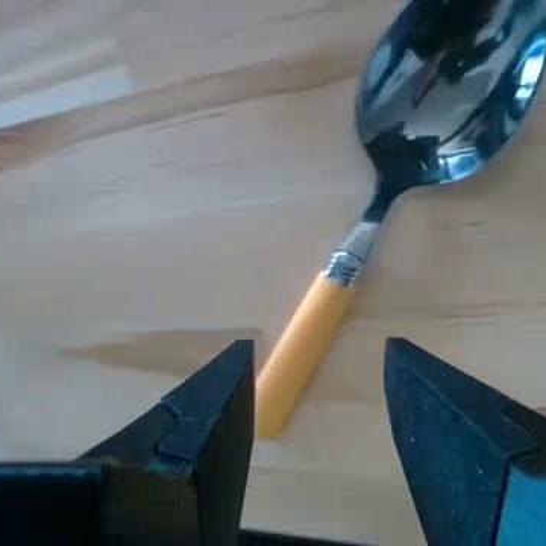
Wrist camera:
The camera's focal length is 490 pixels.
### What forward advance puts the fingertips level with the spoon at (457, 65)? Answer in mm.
34 mm

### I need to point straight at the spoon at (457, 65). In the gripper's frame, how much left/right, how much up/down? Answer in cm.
right by 3.3 cm, up by 6.1 cm

